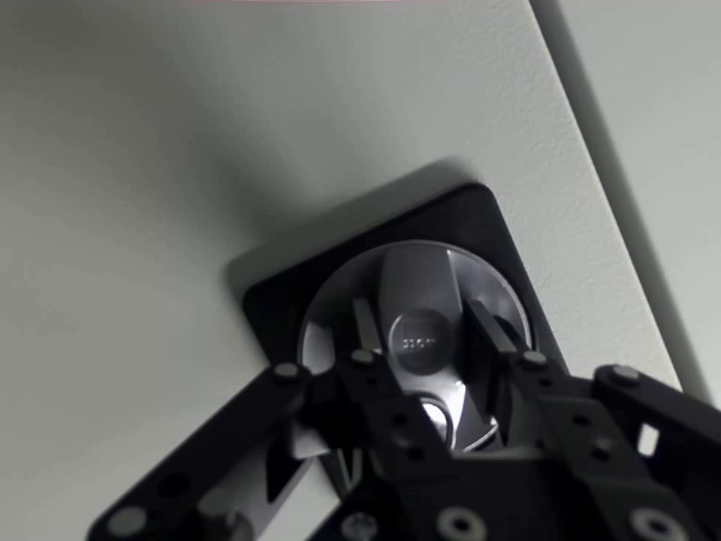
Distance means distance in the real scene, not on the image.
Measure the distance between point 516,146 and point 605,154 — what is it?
0.094ft

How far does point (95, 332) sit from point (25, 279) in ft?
0.09

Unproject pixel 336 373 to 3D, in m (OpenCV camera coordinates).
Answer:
(-0.006, 0.025, 0.124)

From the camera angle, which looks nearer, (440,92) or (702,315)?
(440,92)

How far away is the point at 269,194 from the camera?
6.24 inches

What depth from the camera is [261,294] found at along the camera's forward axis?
162 mm

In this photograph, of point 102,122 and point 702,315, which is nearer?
point 102,122

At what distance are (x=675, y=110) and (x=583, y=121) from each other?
0.03 metres

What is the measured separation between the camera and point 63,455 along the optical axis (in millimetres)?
165

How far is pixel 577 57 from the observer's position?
0.16 meters

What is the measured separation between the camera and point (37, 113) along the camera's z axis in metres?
0.15

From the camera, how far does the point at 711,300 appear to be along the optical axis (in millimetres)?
179

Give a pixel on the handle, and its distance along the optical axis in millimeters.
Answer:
(420,282), 160 millimeters

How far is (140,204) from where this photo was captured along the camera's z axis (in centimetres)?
15.5

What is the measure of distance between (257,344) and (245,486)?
76 millimetres

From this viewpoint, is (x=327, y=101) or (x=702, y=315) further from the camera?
(x=702, y=315)

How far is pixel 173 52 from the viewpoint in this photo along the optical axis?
5.87 inches

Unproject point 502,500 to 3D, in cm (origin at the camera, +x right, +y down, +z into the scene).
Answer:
(2.2, 3.5, 8.1)
